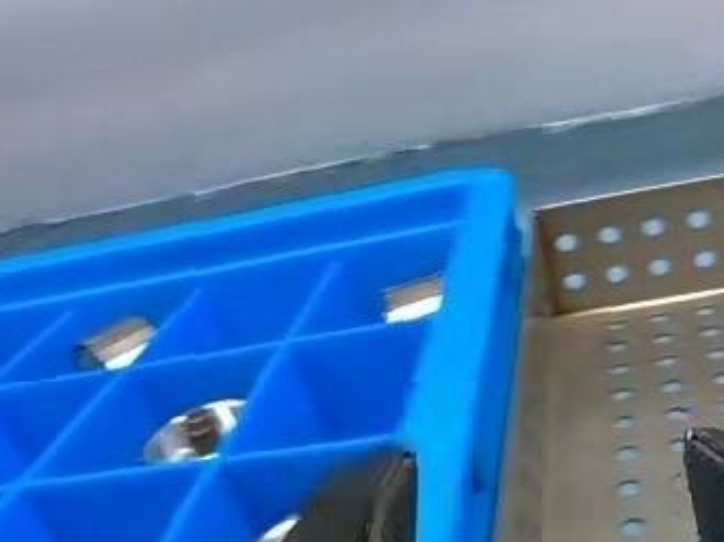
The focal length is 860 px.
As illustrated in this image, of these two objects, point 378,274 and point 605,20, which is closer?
point 378,274

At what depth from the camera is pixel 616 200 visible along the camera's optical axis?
0.975 ft

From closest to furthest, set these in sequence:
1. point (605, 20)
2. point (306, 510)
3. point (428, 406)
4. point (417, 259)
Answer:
point (306, 510) → point (428, 406) → point (417, 259) → point (605, 20)

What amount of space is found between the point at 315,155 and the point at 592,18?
0.575 ft

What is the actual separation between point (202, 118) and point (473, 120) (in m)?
0.159

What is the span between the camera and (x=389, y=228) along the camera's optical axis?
288mm

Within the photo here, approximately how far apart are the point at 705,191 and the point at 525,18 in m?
0.201

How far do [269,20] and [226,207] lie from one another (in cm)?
10.6

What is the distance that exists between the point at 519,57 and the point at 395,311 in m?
0.264

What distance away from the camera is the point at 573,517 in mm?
203

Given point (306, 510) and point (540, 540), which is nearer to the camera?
point (306, 510)

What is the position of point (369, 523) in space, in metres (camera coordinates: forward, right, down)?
(0.078, 0.001, 0.024)

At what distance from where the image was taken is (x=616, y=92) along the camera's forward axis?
1.534 feet

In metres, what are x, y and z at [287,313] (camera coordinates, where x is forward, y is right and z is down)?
(0.279, -0.023, 0.014)

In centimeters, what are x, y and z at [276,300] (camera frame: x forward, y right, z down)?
(27.9, -2.6, 1.0)

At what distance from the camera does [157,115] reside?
532mm

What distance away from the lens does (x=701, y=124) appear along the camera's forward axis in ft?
1.416

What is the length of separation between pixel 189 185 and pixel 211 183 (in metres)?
0.014

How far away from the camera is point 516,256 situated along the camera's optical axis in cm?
27.5

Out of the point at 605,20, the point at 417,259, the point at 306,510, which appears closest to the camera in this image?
the point at 306,510

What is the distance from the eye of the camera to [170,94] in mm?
523

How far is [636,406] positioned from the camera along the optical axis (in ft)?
0.790

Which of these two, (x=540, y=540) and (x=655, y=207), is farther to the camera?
(x=655, y=207)
